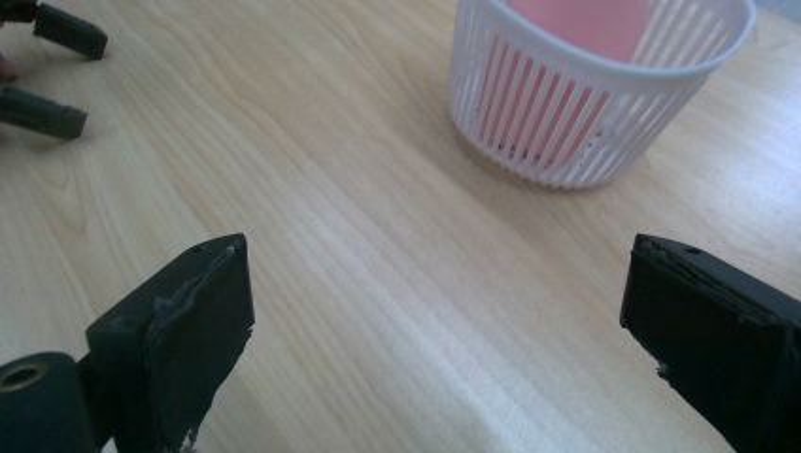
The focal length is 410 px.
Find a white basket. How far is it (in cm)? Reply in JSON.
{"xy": [563, 110], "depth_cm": 18.5}
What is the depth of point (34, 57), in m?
0.318
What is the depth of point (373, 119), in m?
0.274
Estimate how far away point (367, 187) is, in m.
0.244
